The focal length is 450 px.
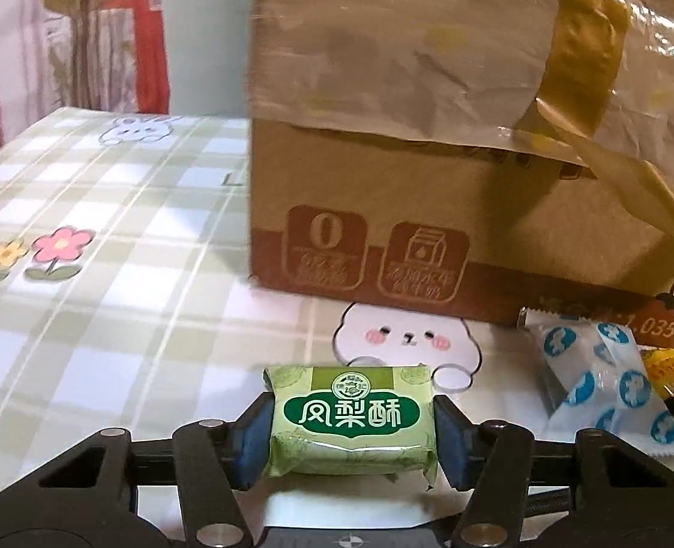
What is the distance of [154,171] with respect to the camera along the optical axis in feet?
1.027

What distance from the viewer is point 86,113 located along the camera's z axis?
0.423m

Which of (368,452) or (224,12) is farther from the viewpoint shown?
(224,12)

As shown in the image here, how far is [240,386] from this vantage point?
176 mm

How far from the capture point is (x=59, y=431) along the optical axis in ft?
0.478

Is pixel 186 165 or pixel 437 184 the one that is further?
pixel 186 165

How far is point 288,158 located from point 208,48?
3.383 feet

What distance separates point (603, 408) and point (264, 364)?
0.141 metres

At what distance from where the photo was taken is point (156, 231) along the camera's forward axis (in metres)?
0.254

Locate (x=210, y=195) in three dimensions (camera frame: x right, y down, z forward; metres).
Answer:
(-0.085, -0.053, 0.292)

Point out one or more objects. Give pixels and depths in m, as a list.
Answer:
- taped cardboard box [480, 131]: 0.153 m
- green checked cloth [59, 311]: 0.195 m
- green pineapple-cake packet [352, 428]: 0.124 m

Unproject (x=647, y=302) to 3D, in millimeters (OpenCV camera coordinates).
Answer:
(163, 13, 195)

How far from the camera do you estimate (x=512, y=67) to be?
138 millimetres

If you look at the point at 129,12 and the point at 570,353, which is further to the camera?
the point at 129,12

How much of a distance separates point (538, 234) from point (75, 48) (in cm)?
58.6

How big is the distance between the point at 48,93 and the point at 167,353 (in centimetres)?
46.3

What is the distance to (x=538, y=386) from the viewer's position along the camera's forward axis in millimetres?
189

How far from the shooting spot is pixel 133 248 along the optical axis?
23.8 cm
